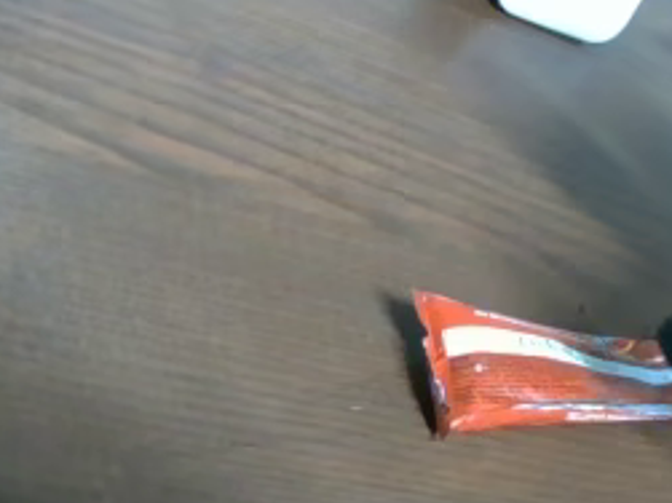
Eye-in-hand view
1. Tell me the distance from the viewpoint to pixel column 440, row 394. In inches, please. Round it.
About 11 inches
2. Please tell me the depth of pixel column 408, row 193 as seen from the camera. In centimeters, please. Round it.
About 36 centimeters
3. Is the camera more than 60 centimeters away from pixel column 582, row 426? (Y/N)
N
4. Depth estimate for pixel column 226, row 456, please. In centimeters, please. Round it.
About 25 centimeters
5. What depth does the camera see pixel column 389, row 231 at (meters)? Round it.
About 0.34 meters
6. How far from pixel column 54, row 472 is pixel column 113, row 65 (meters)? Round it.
About 0.17 meters
